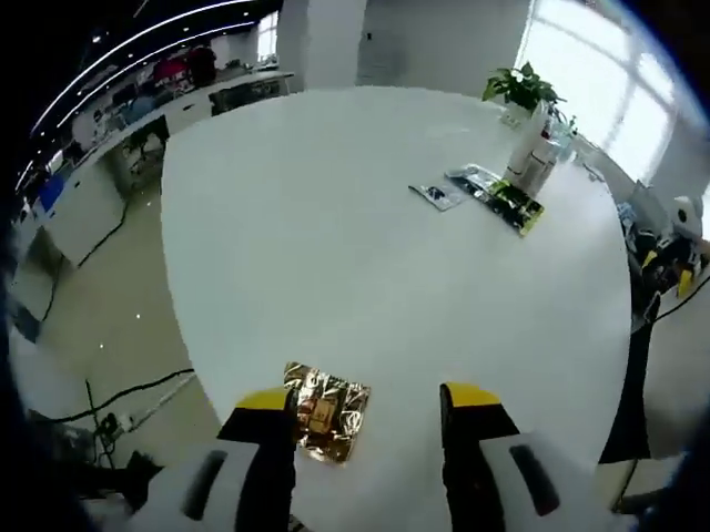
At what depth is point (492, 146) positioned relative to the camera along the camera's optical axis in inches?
18.15

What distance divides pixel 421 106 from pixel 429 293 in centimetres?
73.2

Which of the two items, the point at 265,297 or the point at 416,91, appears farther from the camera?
the point at 416,91

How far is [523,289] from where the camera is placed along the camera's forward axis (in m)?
0.213

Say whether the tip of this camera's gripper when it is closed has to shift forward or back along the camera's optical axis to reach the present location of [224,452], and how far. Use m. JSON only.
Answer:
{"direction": "back", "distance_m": 0.077}

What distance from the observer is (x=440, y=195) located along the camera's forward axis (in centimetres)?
28.7

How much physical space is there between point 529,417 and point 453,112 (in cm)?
89.2

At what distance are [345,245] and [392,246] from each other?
0.046m

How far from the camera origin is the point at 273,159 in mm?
317

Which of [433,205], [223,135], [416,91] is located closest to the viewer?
[433,205]

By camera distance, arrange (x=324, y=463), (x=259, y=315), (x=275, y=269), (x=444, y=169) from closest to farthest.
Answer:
(x=324, y=463)
(x=259, y=315)
(x=275, y=269)
(x=444, y=169)

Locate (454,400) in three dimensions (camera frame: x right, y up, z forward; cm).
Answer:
(4.0, -5.4, 9.0)

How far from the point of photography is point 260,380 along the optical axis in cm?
14.8

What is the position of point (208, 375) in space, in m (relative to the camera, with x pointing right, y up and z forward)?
(-0.124, -0.074, 0.143)

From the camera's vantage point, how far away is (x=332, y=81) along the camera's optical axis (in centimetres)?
190.4

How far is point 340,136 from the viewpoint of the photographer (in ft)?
1.236

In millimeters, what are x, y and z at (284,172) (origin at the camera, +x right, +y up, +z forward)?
(-115, 155, 294)

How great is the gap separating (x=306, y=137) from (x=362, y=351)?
0.392 m

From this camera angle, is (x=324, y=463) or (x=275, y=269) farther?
(x=275, y=269)

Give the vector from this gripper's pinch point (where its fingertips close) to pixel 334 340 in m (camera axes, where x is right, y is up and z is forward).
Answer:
(-0.021, 0.006, 0.047)

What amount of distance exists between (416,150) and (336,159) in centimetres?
15.1

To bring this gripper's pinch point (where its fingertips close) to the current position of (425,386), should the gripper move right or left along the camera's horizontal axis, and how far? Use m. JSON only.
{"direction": "right", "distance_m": 0.046}

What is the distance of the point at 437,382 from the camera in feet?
0.517

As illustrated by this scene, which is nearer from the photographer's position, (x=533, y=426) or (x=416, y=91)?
(x=533, y=426)

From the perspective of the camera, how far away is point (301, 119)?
1.440 ft

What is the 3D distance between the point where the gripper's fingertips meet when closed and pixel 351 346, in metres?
0.046

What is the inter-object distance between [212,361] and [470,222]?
309 millimetres
